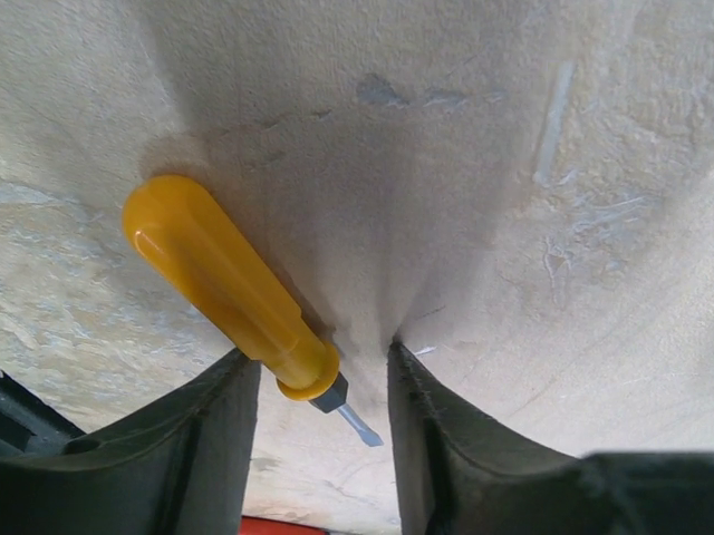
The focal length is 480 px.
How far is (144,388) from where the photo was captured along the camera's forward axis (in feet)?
0.548

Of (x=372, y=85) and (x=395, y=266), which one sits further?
(x=395, y=266)

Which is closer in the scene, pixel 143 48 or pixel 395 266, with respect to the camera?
pixel 143 48

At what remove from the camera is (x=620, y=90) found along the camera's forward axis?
0.258 feet

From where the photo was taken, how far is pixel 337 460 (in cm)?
23.2

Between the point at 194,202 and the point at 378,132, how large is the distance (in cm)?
3.7

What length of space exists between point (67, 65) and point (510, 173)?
0.078 m

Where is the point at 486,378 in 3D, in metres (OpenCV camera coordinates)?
(0.044, 0.037, 0.161)

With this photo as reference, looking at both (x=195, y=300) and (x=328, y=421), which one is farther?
(x=328, y=421)

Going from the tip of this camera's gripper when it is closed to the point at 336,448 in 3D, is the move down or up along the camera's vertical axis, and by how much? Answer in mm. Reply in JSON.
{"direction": "down", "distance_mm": 57}

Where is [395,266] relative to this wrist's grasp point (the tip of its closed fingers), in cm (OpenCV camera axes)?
(1.9, -2.6, -3.3)

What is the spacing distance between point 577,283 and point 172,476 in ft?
0.328

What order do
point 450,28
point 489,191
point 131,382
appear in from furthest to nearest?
point 131,382 → point 489,191 → point 450,28

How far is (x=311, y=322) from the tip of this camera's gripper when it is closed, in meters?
0.018

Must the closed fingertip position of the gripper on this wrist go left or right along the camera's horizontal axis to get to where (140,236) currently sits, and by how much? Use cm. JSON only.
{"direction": "left", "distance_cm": 3.0}

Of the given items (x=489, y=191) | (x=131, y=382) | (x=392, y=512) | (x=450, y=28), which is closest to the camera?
(x=450, y=28)

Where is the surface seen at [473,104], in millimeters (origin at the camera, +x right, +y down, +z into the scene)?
(19, -27, 80)

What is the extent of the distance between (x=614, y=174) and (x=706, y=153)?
0.052ft

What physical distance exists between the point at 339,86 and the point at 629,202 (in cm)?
6.4

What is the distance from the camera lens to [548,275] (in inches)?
4.63

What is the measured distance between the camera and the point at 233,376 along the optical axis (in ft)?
0.359

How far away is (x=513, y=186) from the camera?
0.095 m

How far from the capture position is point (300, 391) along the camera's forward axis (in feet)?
0.425

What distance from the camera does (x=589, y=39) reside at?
7.2 centimetres

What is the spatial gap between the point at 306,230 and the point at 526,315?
6.7 cm

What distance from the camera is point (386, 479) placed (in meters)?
0.258

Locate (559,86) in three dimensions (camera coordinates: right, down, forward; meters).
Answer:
(0.033, -0.029, 0.078)
